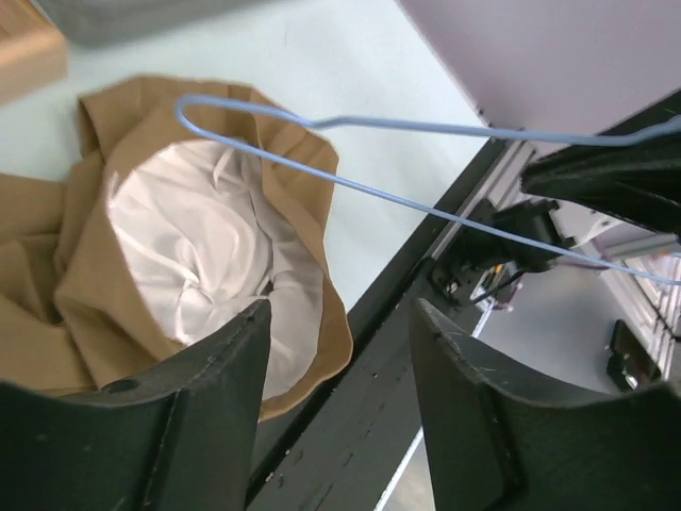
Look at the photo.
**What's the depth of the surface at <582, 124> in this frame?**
I'd say 27.9 inches.

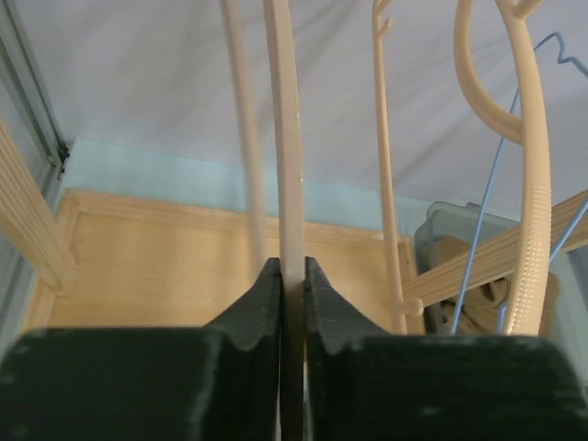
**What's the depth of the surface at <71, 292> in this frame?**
I'd say 19.0 inches.

